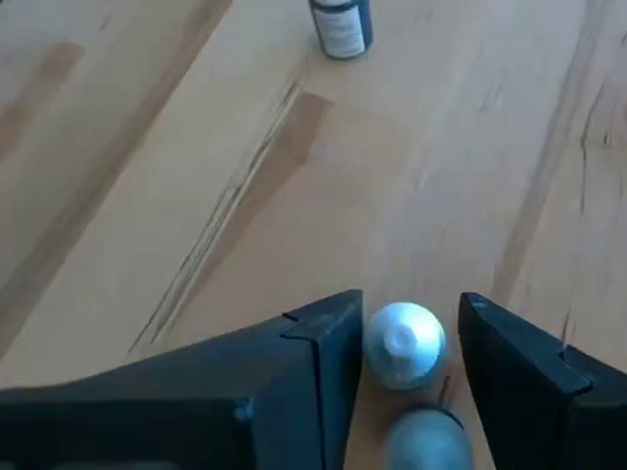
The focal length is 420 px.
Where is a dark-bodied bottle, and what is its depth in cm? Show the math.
Location: (340, 26)
Endpoints: (315, 30), (372, 30)
Size in the image = 372 - 315 = 57 px
Actual size ≈ 1.9 cm
Depth = focal length × actual size / size in the image = 420 × 1.9 / 57 = 14.0 cm
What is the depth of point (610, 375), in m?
0.06
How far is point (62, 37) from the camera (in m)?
0.16
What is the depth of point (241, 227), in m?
0.13
